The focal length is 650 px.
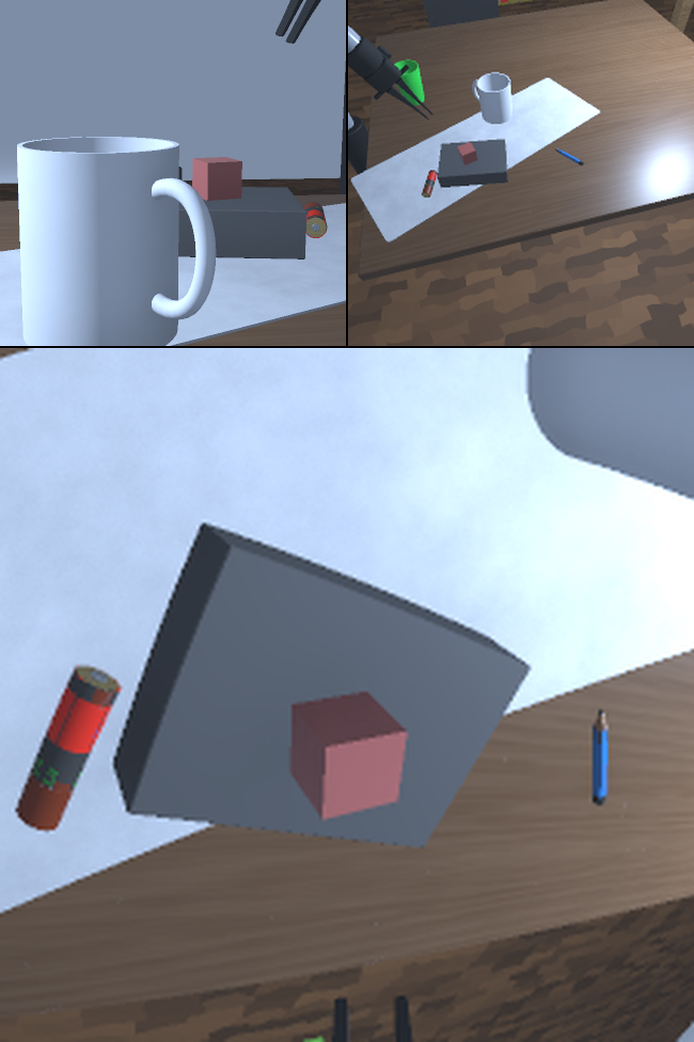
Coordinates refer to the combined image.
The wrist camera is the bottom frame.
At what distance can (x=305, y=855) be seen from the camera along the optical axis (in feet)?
1.19

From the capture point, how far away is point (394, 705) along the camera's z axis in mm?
283

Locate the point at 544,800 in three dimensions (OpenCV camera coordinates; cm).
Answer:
(14.1, 7.2, 44.2)

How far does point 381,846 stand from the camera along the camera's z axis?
38.9 cm

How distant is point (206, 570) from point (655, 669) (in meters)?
0.33

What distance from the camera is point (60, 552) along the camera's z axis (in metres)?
0.23

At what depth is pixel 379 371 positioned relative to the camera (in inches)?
9.82

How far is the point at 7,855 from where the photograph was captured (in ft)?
0.89

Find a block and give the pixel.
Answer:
(345, 755)

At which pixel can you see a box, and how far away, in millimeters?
(290, 653), 248 millimeters

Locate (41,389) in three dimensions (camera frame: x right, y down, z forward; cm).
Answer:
(-10.6, -11.3, 19.8)

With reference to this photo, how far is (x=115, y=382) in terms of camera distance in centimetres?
20.9

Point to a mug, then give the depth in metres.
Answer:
[677, 386], 0.205 metres

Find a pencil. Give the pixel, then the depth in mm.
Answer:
(600, 757), 432 mm

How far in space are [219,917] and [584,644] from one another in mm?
273

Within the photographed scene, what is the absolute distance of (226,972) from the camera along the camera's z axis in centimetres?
38.0

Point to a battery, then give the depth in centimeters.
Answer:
(65, 745), 24.3 centimeters
